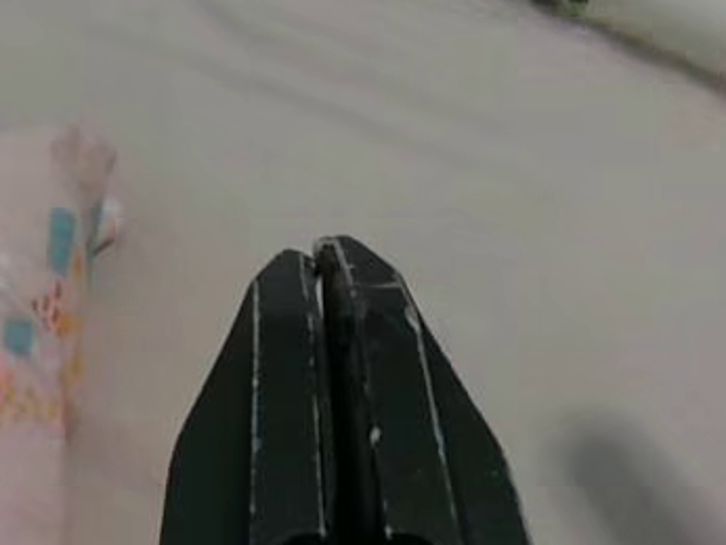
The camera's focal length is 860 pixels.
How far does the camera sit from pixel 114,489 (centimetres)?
The camera is 43.6 cm from pixel 114,489.

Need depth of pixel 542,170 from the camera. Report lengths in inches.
It's 22.0 in away.

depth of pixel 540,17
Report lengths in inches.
Looks like 26.0 in.

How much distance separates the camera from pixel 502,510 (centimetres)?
Looks like 7.3 cm.

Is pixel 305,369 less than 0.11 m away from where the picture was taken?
yes

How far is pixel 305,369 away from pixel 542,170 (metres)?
Around 0.498 m, point to point.

